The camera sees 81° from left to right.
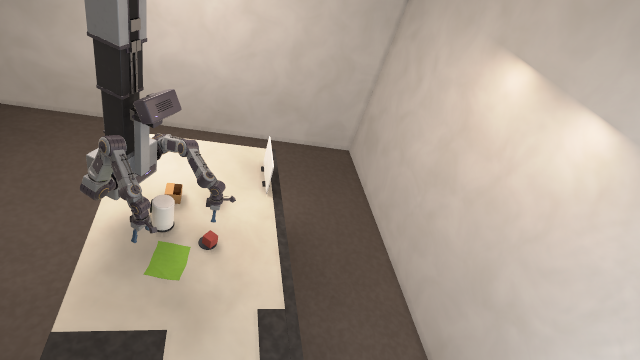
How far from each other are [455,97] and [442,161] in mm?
475

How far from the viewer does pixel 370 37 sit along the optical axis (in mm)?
3763

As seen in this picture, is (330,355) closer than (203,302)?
No

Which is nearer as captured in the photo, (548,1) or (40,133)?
(548,1)

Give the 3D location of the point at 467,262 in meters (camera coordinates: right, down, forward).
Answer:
(0.963, 0.539, 2.461)

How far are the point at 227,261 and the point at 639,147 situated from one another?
195.8 centimetres

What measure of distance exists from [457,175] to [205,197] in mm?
1708

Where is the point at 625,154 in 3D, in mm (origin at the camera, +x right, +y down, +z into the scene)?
(1304, -109, 1610)

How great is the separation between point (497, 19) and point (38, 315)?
3.378 meters

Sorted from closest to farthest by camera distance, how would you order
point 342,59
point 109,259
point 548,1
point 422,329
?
point 109,259 → point 548,1 → point 422,329 → point 342,59

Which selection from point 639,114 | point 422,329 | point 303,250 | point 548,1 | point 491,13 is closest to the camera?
point 639,114

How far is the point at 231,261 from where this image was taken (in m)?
2.022

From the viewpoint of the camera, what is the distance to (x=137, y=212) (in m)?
1.546

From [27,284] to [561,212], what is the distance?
311.9cm

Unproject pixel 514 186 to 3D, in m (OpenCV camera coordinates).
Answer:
(1.113, 0.037, 2.158)

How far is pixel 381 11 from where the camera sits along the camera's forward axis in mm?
3613

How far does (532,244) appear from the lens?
6.576 feet

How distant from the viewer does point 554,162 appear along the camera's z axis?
1.929 metres

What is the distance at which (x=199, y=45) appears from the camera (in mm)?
3536

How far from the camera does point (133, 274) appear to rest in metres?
1.810

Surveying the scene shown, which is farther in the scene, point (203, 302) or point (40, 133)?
point (40, 133)

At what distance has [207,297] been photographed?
5.987 ft

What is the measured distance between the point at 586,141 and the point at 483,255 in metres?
0.887
